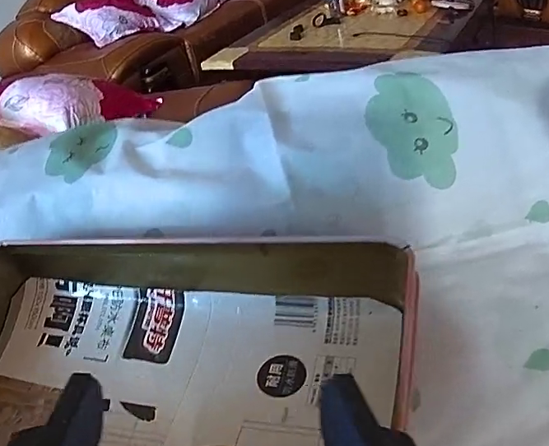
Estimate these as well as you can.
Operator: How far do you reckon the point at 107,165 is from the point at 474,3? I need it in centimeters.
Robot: 186.8 centimeters
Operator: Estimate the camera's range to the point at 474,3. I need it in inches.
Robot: 66.6 inches
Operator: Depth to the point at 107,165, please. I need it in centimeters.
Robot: 24.3 centimeters
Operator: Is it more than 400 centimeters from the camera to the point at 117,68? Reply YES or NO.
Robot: NO
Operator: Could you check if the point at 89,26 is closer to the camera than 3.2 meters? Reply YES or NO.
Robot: YES
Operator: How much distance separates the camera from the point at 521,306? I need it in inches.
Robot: 7.6 inches
